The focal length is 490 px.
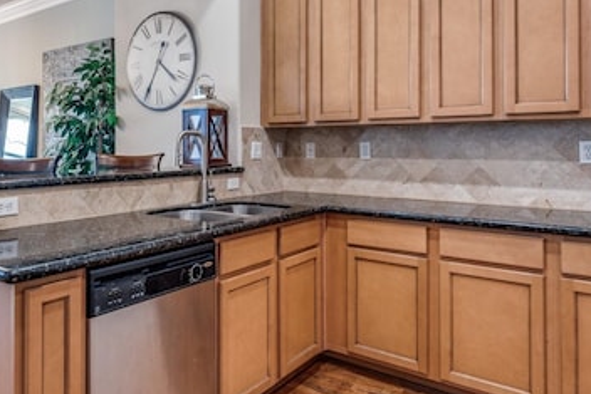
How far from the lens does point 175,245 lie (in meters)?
1.81

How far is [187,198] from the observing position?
271cm

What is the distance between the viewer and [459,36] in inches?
107

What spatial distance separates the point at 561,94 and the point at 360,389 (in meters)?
1.75

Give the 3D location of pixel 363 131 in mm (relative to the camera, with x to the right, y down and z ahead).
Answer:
(430, -445, 3381)

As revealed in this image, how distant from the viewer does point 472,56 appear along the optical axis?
2707 mm

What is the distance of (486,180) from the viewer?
3062mm

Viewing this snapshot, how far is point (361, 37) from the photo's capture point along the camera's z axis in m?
2.97

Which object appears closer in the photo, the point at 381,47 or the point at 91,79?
the point at 381,47

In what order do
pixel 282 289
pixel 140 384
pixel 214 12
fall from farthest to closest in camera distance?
pixel 214 12
pixel 282 289
pixel 140 384

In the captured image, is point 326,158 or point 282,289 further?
point 326,158

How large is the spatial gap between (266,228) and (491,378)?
48.3 inches

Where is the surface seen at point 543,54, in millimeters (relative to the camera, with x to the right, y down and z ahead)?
(1161, -698, 2555)

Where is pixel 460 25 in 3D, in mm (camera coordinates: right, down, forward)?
(851, -911, 2710)

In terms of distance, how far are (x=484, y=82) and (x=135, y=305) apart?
6.72ft

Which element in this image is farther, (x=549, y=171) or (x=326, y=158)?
(x=326, y=158)

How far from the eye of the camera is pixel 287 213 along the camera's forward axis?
2.52 m

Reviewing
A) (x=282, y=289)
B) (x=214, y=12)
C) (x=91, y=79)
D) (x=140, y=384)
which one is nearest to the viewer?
(x=140, y=384)

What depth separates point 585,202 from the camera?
283 centimetres

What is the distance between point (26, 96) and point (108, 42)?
1.60 m

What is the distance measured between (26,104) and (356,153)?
392cm

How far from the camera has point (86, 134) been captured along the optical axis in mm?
3940

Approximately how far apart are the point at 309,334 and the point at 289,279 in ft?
1.36
